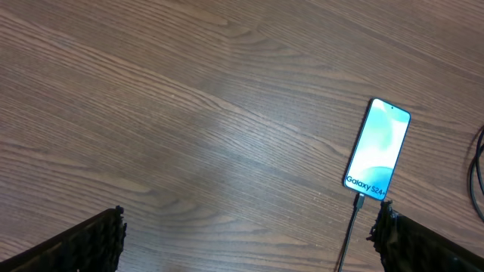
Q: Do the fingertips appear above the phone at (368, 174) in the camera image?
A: No.
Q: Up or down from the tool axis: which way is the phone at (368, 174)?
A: You'd move down.
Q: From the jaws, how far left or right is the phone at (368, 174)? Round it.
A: 20 centimeters right or so.
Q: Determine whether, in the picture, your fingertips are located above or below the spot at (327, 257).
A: The fingertips appear above the spot at (327, 257) in the picture.
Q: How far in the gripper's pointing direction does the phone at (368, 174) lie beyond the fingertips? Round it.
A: Something like 26 centimeters.
